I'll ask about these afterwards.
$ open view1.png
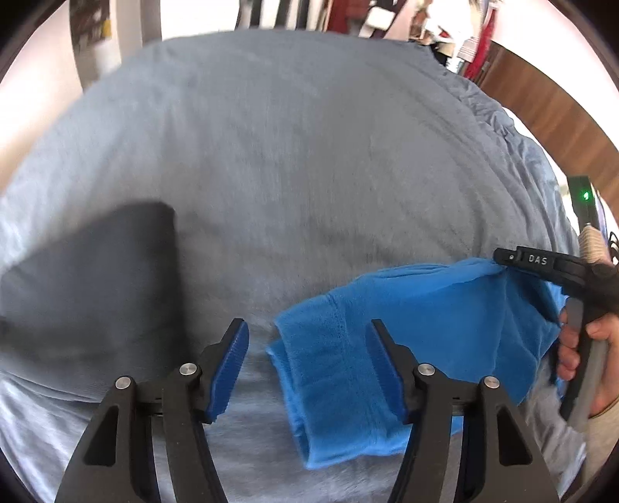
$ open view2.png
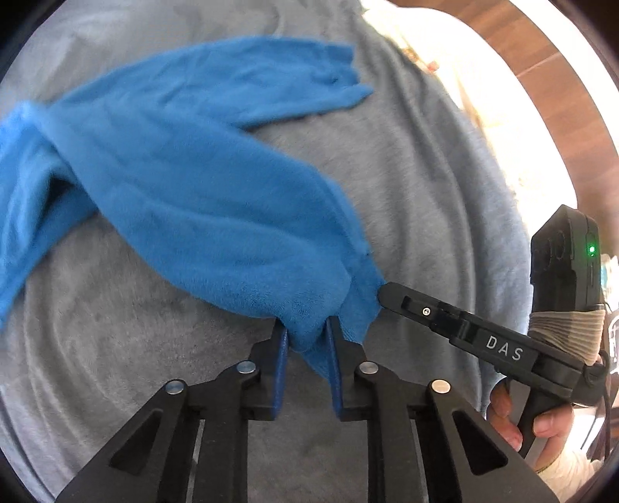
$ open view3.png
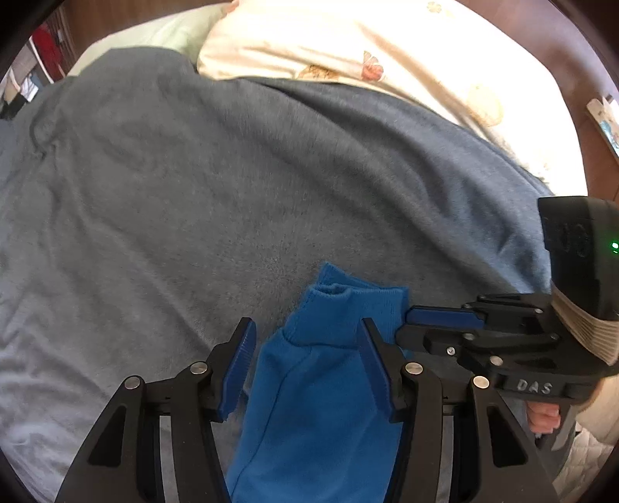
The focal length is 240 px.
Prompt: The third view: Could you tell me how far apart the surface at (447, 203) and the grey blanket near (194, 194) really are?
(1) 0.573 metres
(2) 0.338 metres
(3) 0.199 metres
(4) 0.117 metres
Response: (3)

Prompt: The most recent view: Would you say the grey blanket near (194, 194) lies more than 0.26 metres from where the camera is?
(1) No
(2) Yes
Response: (1)

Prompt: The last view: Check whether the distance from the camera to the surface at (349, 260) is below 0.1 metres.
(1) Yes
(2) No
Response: (2)

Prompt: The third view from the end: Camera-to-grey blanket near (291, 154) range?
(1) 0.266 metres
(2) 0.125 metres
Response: (1)

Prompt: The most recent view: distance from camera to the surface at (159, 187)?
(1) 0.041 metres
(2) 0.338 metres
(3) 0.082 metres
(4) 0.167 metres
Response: (4)

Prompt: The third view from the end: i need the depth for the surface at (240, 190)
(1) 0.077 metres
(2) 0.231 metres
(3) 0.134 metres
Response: (2)

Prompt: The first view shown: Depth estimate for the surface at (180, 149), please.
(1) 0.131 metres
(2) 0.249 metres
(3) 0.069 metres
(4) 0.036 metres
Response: (2)

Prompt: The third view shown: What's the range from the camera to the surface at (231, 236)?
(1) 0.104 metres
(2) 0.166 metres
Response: (2)

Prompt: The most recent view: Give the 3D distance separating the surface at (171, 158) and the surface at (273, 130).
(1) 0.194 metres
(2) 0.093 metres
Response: (2)

